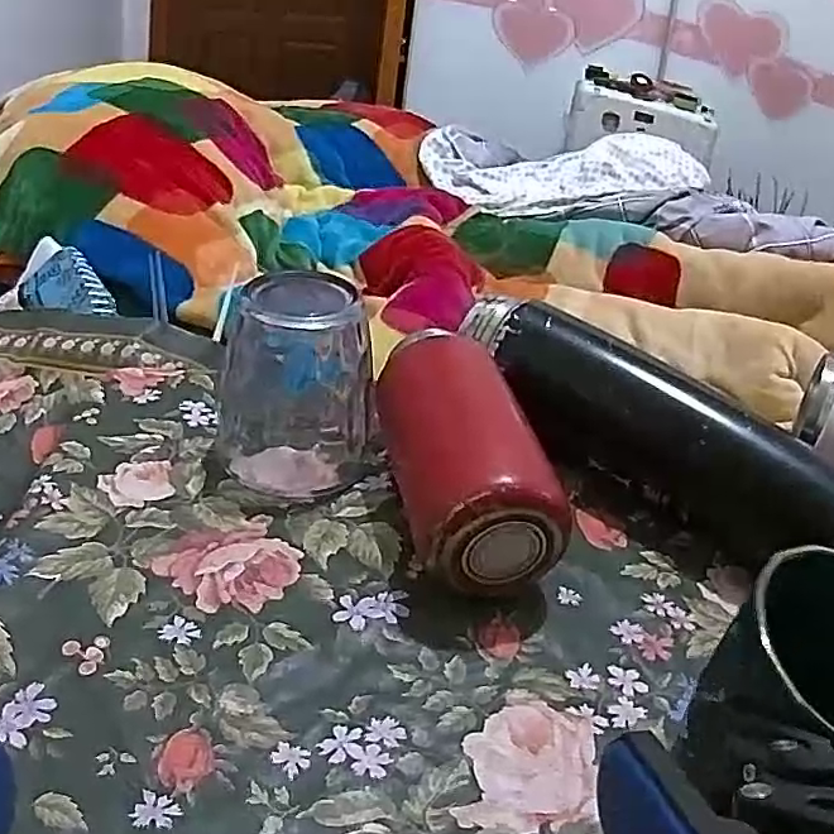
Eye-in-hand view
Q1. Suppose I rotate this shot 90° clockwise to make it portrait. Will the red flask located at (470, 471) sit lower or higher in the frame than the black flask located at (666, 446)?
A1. higher

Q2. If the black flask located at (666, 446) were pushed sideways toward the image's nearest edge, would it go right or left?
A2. right

